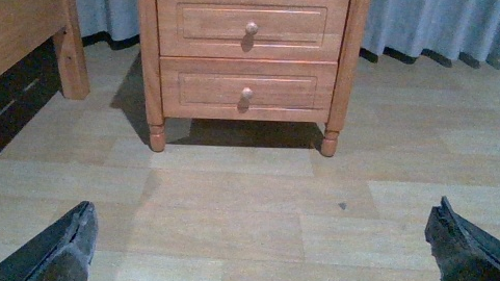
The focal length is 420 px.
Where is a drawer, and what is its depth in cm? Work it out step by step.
Location: (206, 22)
Edges: (158, 20), (344, 25)
Span in the image = √((344 - 158)² + (25 - 20)²) = 186 px
Real span ≈ 35.8 cm
Depth = focal length × real span / span in the image = 420 × 35.8 / 186 = 80.8 cm
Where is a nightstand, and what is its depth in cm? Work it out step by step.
Location: (252, 9)
Edges: (140, 32), (361, 37)
Span in the image = √((361 - 140)² + (37 - 32)²) = 221 px
Real span ≈ 42.8 cm
Depth = focal length × real span / span in the image = 420 × 42.8 / 221 = 81.3 cm
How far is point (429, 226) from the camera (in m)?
0.10
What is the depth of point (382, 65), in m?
1.49
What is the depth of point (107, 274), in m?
0.68
